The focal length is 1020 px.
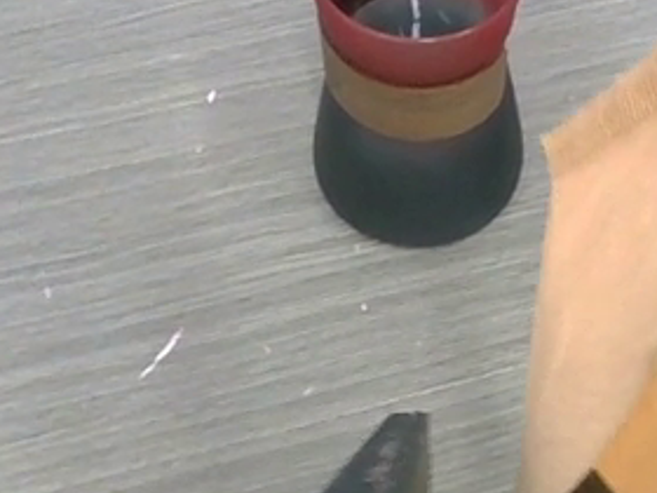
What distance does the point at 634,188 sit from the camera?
0.415ft

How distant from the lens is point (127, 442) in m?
0.407

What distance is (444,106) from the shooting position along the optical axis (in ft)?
1.163

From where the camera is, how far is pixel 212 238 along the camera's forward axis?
44.4 cm

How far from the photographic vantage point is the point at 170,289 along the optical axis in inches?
17.12

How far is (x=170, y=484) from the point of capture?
39.8 centimetres

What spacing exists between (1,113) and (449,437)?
0.247m

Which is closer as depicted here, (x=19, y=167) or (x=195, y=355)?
(x=195, y=355)

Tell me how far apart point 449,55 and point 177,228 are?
166 millimetres

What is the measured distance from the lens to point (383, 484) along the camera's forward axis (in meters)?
0.111

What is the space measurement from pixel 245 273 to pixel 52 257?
0.081m

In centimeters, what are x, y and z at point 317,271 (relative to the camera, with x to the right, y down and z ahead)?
(-0.3, 1.1, 43.3)

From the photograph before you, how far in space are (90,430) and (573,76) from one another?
262 mm

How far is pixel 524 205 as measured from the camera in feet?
1.439

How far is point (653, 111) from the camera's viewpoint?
0.133 metres

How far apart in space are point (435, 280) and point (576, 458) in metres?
0.323

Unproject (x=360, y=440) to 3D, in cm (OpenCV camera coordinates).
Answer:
(1.3, 7.7, 39.9)

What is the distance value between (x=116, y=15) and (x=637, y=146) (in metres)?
0.404

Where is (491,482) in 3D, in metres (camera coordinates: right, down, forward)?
(0.064, 0.092, 0.387)
